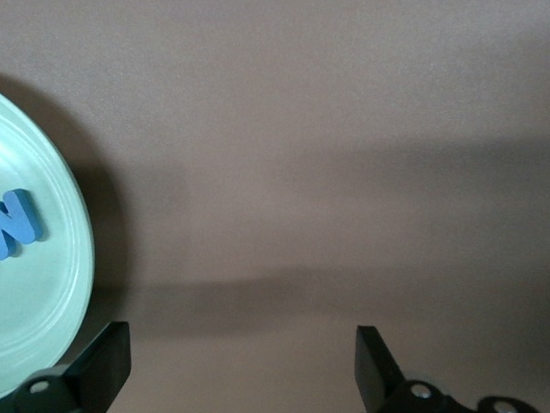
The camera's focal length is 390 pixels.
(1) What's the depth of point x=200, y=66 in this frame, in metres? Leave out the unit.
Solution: 0.208
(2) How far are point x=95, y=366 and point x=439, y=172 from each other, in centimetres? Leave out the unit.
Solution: 19.3
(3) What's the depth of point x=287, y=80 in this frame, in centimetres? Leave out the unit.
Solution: 20.9
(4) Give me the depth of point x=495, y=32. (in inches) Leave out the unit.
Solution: 8.0
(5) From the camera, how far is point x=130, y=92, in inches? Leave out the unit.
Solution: 8.3
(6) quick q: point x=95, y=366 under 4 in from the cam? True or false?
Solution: False
